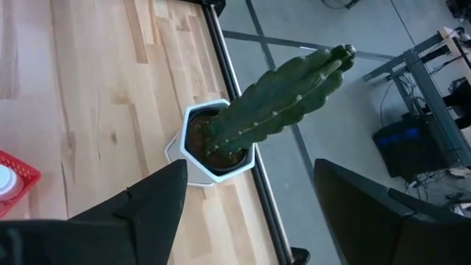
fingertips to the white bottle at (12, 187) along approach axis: 163 mm.
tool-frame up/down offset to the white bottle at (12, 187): 118 mm down.
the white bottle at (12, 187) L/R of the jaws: Left.
